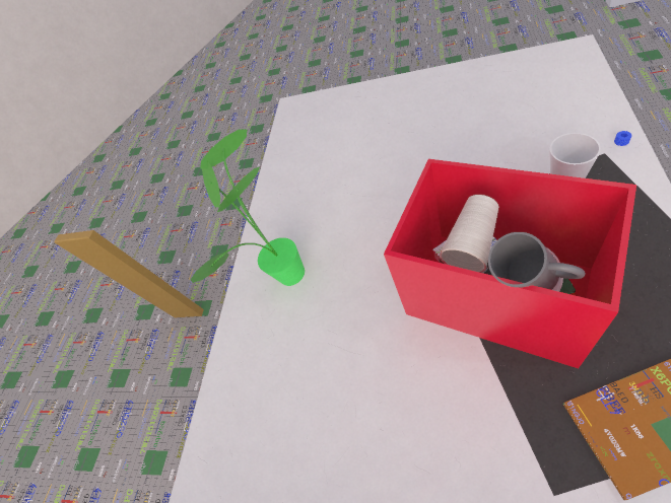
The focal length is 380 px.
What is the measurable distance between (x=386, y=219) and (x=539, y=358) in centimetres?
42.8

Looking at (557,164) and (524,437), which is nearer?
(524,437)

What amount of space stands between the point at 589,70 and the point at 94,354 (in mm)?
2194

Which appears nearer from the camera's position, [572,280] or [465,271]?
[465,271]

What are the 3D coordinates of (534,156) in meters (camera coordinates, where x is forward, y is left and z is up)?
(0.848, -0.459, 0.218)

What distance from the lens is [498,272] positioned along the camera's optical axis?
518mm

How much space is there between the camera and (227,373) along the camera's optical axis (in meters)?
0.788

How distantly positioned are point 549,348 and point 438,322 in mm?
190

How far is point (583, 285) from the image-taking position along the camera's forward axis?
65.5 cm

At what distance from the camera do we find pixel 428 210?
2.241 feet

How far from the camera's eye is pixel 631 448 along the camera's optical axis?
50.8 centimetres

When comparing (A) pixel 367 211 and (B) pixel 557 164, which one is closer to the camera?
(B) pixel 557 164

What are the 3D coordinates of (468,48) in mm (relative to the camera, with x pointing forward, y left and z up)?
(2292, -819, 1246)

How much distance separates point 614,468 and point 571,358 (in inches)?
5.97

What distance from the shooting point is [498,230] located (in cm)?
70.0

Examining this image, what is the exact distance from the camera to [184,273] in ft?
6.440

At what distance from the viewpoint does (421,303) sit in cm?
65.5
